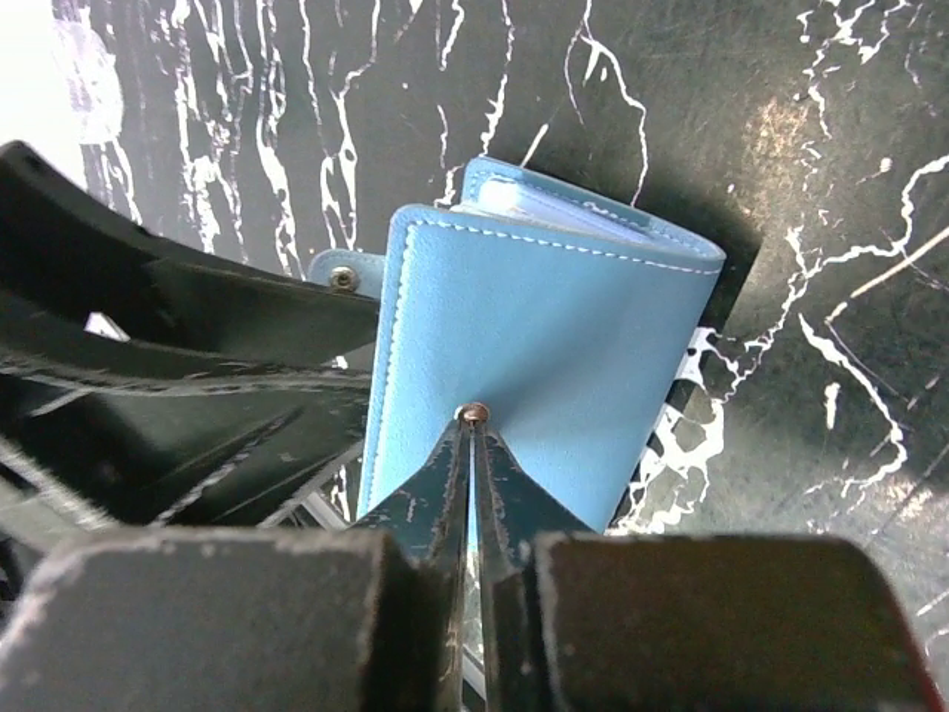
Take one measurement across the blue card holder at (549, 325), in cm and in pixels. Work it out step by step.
Physical span ≈ 7.7 cm
Edge pixels: (379, 332), (678, 363)
Apparent span = √((678 − 379)² + (363 − 332)²) = 301 px
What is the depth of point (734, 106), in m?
0.127
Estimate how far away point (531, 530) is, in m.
0.081
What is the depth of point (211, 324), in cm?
18.9
